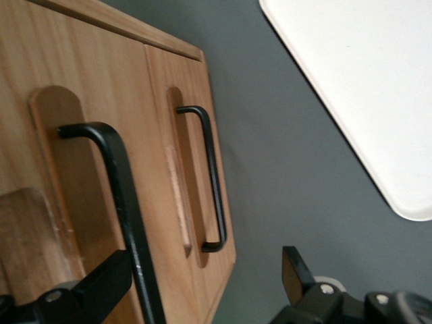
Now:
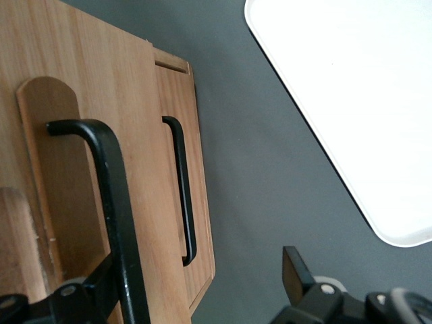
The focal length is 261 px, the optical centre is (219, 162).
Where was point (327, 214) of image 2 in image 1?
[346, 194]
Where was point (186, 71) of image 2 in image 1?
[200, 60]
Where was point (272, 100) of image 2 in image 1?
[288, 85]
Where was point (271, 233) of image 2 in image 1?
[291, 216]
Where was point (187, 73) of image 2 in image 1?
[201, 61]
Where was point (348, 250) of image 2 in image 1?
[367, 228]
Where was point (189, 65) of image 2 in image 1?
[202, 53]
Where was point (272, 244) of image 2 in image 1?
[291, 226]
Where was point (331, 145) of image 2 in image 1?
[348, 127]
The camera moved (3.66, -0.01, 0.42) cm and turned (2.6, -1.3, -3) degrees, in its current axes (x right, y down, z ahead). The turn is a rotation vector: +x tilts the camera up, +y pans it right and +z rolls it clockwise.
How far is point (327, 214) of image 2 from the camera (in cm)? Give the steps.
Same point in image 1: (346, 194)
Lens distortion: small
Without the rotation = (346, 194) rotated by (-2.6, 1.3, 3) degrees = (352, 213)
Shift in x = 352 - 327 = 25 px
Pixels from centre = 352 - 219 = 133 px
Depth = (focal length × move right - pixels from centre × move ahead) / shift = (261 × 3.66 - 133 × 0.42) / 25 = (955.26 - 55.86) / 25 = 899.4 / 25 = 36.0 cm
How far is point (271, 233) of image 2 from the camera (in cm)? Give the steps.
Same point in image 1: (291, 216)
Lens distortion: small
Without the rotation = (291, 216) rotated by (-2.6, 1.3, 3) degrees = (295, 233)
Shift in x = 295 - 271 = 24 px
Pixels from centre = 295 - 219 = 76 px
Depth = (focal length × move right - pixels from centre × move ahead) / shift = (261 × 3.66 - 76 × 0.42) / 24 = (955.26 - 31.92) / 24 = 923.34 / 24 = 38.5 cm
